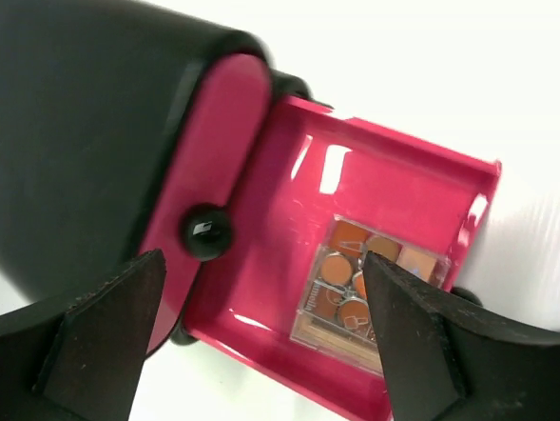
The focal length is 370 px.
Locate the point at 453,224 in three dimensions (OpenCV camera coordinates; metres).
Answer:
(0.107, 0.009, 0.229)

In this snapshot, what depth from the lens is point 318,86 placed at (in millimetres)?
331

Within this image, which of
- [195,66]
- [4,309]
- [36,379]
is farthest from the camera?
[4,309]

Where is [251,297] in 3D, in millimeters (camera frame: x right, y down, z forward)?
(-21, 63, 268)

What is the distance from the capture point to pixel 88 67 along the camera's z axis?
191 millimetres

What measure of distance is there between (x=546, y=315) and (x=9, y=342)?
296 millimetres

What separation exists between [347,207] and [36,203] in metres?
0.185

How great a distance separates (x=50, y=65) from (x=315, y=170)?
0.168 metres

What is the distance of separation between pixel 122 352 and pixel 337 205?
170mm

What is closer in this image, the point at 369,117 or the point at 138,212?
the point at 138,212

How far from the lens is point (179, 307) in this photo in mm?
226

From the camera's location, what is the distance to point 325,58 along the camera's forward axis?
32.9 centimetres

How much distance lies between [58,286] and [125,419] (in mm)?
109

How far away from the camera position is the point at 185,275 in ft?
0.705

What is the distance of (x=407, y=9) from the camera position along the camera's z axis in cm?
29.9

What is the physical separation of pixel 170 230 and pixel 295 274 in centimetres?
10.4

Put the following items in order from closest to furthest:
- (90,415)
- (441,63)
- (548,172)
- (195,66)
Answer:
1. (90,415)
2. (195,66)
3. (548,172)
4. (441,63)

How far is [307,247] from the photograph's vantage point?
256 millimetres

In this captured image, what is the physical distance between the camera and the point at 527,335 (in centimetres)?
6.6

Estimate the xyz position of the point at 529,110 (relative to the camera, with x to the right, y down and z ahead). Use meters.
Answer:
(0.174, -0.069, 0.258)

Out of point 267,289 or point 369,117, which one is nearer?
point 267,289

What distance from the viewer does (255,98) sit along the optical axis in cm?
19.4
